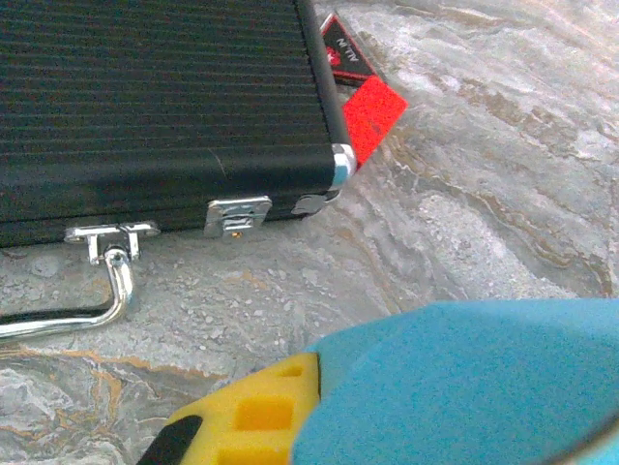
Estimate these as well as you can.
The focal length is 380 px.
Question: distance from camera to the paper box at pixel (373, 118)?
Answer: ~0.220 m.

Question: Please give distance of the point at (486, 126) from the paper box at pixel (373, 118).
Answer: ~0.126 m.

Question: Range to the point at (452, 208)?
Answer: ~0.256 m.

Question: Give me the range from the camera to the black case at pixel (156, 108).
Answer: ~0.142 m.

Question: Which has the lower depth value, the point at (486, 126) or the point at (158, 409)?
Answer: The point at (158, 409).

